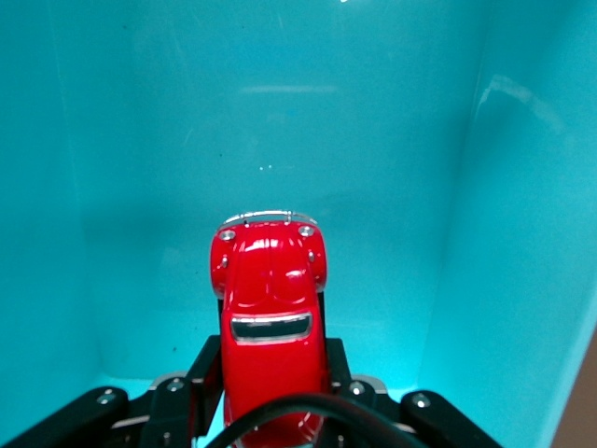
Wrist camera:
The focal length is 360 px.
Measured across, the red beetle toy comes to four centimetres.
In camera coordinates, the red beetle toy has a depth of thirteen centimetres.
